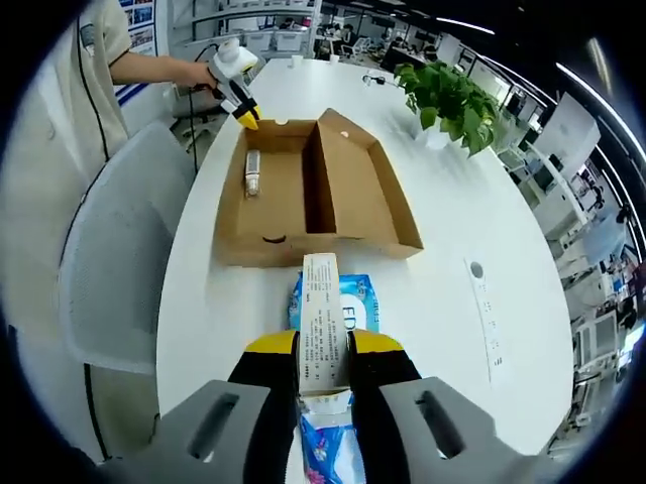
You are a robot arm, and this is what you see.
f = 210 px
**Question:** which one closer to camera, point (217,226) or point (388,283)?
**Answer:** point (217,226)

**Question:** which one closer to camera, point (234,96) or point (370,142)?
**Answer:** point (234,96)

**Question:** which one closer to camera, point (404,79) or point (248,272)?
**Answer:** point (248,272)

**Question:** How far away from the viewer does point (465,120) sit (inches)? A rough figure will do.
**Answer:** 15 inches

